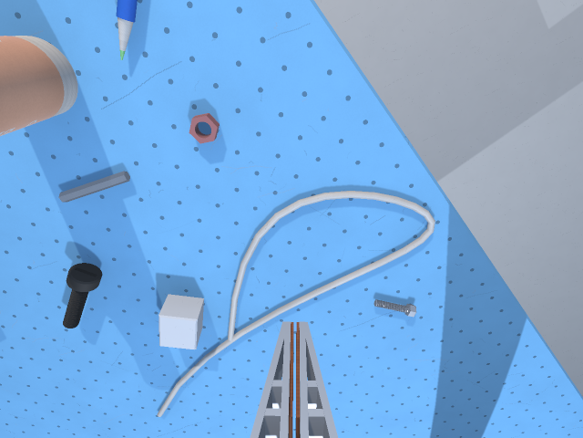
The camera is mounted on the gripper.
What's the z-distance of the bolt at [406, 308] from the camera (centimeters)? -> About 29.1cm.
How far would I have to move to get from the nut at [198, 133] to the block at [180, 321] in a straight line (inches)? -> Roughly 5.7in.
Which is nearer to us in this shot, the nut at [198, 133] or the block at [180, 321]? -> The nut is in front.
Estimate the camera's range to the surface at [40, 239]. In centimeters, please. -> Its depth is about 26.2cm.
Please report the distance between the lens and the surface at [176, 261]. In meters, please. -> The depth is 0.273m.
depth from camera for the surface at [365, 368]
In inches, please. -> Roughly 13.2in.
